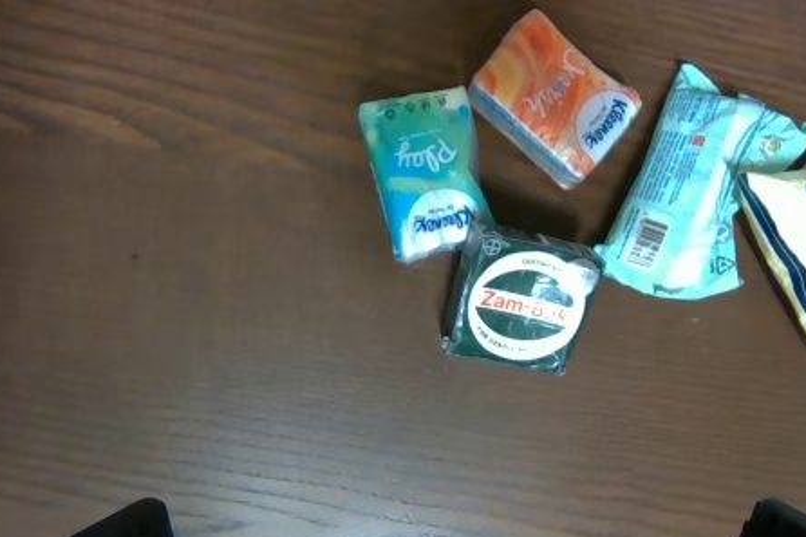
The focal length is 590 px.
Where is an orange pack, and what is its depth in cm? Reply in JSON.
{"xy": [544, 93], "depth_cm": 28.2}
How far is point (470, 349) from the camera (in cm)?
28.3
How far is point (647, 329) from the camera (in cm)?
32.4
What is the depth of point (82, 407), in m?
0.286
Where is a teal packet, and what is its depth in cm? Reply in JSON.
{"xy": [725, 136], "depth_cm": 29.2}
